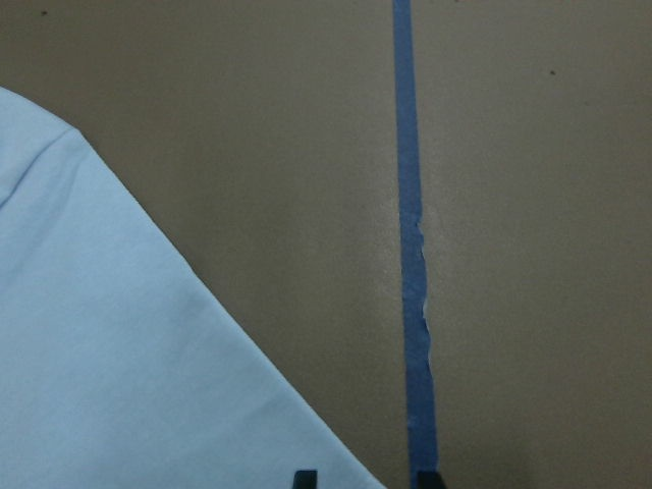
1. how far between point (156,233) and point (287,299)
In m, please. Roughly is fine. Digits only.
0.07
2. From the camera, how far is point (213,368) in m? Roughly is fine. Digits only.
0.18
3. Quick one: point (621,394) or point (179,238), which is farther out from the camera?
point (179,238)
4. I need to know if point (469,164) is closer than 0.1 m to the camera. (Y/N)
N
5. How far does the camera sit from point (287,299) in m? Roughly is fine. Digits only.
0.19
